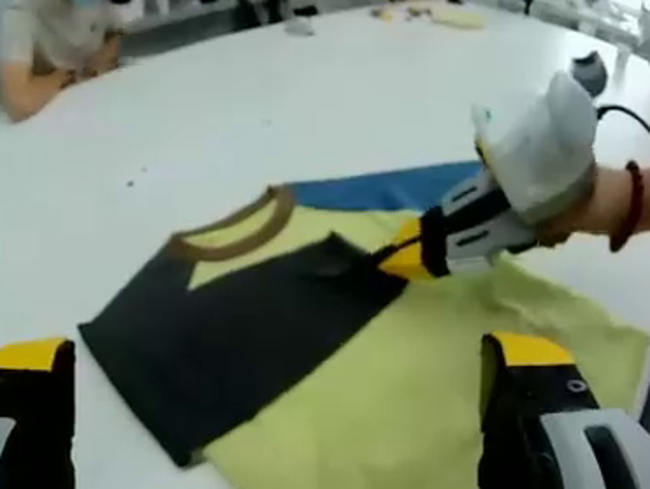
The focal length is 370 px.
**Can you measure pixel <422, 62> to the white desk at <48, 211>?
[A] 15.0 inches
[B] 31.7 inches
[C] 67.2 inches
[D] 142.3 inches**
[B] 31.7 inches

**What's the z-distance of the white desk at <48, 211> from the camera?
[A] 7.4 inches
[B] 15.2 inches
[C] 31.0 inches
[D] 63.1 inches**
[B] 15.2 inches

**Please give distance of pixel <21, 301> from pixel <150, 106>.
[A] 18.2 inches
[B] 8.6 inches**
[A] 18.2 inches

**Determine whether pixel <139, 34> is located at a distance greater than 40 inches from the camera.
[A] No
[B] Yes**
[B] Yes

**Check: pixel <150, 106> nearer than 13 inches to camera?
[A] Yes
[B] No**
[B] No

